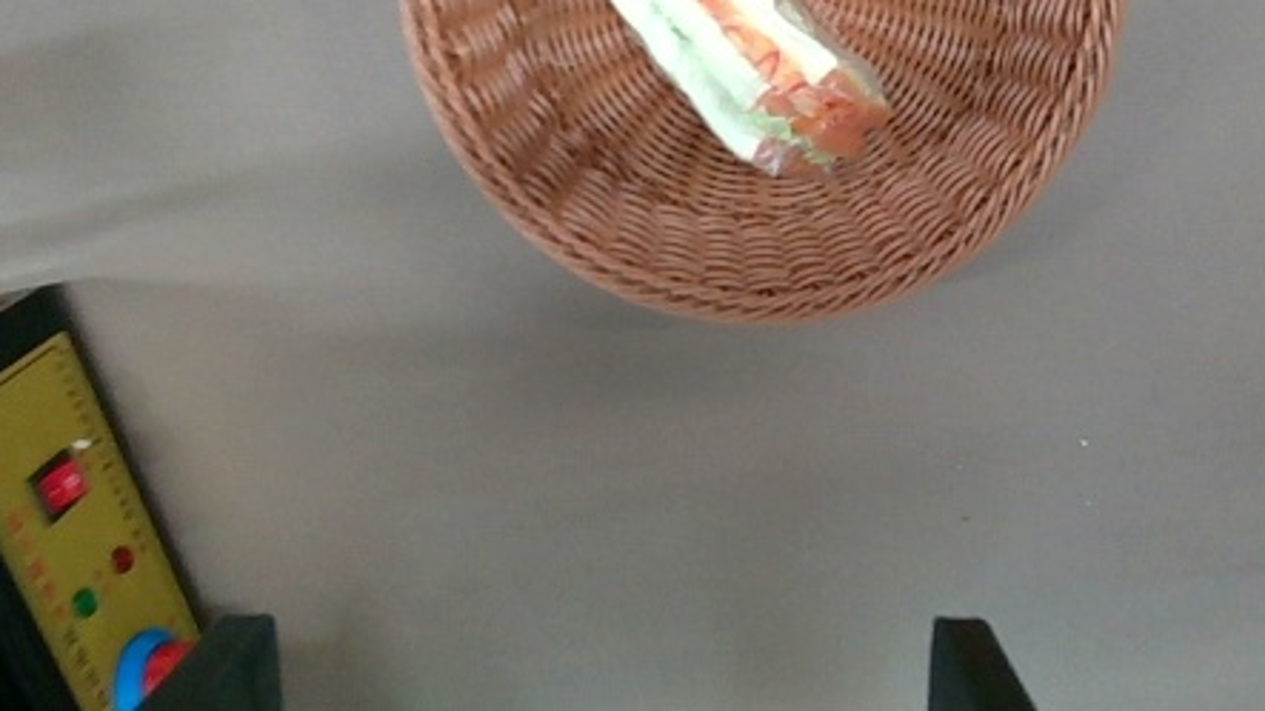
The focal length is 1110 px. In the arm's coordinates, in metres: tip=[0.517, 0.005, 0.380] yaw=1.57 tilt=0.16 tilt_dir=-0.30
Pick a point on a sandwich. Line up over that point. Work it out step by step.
Sandwich: at (732, 41)
Going straight down, the gripper lands at: (701, 144)
Gap right in the picture ≈ 0.016 m
Gap up in the picture ≈ 0.058 m
Picture right, in the arm's axes = (cos(yaw), sin(yaw)) = (cos(1.57), sin(1.57)) = (0.001, 1.000)
Picture up, in the arm's axes = (-sin(yaw), cos(yaw)) = (-1.000, 0.001)
Move = gap right × picture right + gap up × picture up = 0.016 × (0.001, 1.000) + 0.058 × (-1.000, 0.001) = (-0.058, 0.016) m
Goal = tip + move = (0.517, 0.005) + (-0.058, 0.016) = (0.459, 0.021) m
Distance to move = √((-0.058)² + 0.016²) = 0.060 m
Lined up already (within 0.02 m)? 0.060 ≥ 0.02, so no
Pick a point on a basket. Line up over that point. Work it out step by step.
Basket: at (492, 127)
Going straight down, the gripper lands at: (701, 144)
Gap right in the picture ≈ -0.089 m
Gap up in the picture ≈ 0.015 m
Picture right, in the arm's axes = (cos(yaw), sin(yaw)) = (cos(1.57), sin(1.57)) = (0.001, 1.000)
Picture up, in the arm's axes = (-sin(yaw), cos(yaw)) = (-1.000, 0.001)
Move = gap right × picture right + gap up × picture up = -0.089 × (0.001, 1.000) + 0.015 × (-1.000, 0.001) = (-0.015, -0.089) m
Goal = tip + move = (0.517, 0.005) + (-0.015, -0.089) = (0.502, -0.084) m
Distance to move = √((-0.015)² + (-0.089)²) = 0.090 m
Lined up already (within 0.02 m)? 0.090 ≥ 0.02, so no
